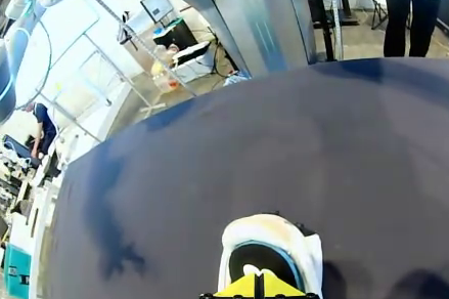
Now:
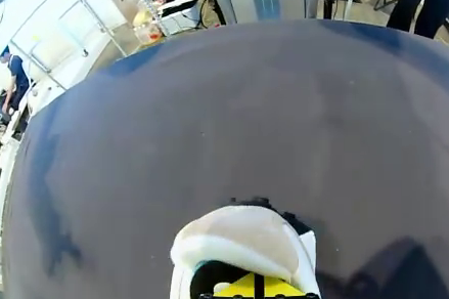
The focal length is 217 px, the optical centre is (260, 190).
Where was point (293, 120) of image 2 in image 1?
[298, 157]
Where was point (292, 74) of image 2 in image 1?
[294, 120]
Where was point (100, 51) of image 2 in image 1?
[123, 100]
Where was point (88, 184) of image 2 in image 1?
[141, 219]
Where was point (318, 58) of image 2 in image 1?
[314, 103]
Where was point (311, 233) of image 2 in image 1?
[316, 236]
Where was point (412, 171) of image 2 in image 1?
[394, 180]
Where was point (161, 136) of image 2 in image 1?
[201, 178]
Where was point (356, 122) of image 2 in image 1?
[345, 151]
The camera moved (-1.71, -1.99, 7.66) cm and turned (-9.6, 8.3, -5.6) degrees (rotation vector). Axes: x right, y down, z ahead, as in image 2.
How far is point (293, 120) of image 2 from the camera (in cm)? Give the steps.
In image 1: (298, 157)
Lens distortion: small
Corrected for the turn = (298, 157) rotated by (9.6, -8.3, 5.6) degrees = (272, 122)
Disparity in x = 272 - 293 = -21 px
Pixels from centre = 272 - 260 = 12 px
Depth = (focal length * move right - pixels from centre * move ahead) / disparity = (217 * (-1.71) - 12 * 7.66) / (-21) = (-371.07 - 91.92) / (-21) = -462.99 / (-21) = 22.0 cm
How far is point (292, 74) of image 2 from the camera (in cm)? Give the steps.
In image 1: (294, 120)
Lens distortion: too large to triangulate
Estimated depth: about 23.7 cm
